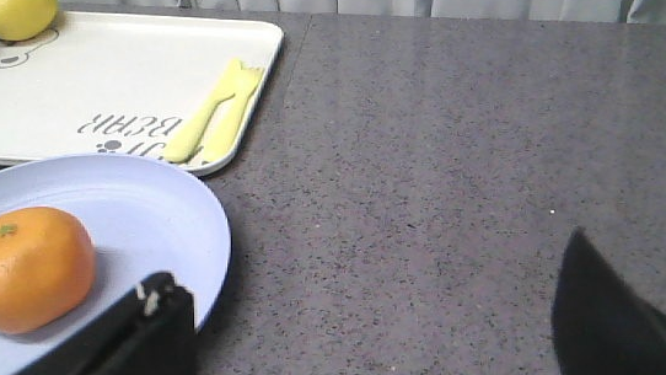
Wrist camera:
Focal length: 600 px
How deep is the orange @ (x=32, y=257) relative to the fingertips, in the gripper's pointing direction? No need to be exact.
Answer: Roughly 193 millimeters.
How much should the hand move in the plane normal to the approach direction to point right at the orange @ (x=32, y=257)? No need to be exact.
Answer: The gripper should go 183 millimeters to the left and 105 millimeters down.
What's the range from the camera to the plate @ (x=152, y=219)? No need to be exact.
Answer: That's 432 millimeters.
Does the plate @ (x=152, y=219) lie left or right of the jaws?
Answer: Confirmed: left.
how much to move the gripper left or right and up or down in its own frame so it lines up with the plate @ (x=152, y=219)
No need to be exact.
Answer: The alignment correction needed for the plate @ (x=152, y=219) in the gripper's own frame is 151 millimeters to the left and 131 millimeters down.
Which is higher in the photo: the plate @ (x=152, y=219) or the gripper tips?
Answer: In the photo, the plate @ (x=152, y=219) appears higher than the gripper tips.
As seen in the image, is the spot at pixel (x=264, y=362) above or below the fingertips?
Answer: The spot at pixel (x=264, y=362) appears below the fingertips in the image.
